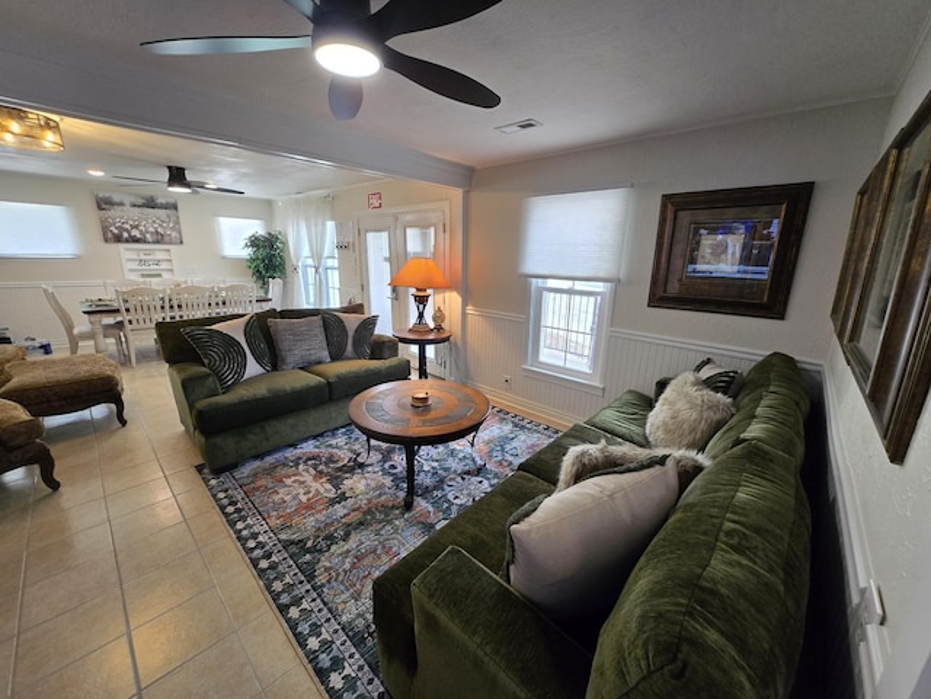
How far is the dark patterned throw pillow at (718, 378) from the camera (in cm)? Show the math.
Endpoints: (694, 366), (740, 387)
Actual size ≈ 26.8 cm
Size in pixels = sqrt((740 - 694)^2 + (387 - 366)^2) = 51 px
Focal length ≈ 370 px
Depth = focal length * actual size / size in pixels = 370 * 26.8 / 51 = 194.4 cm
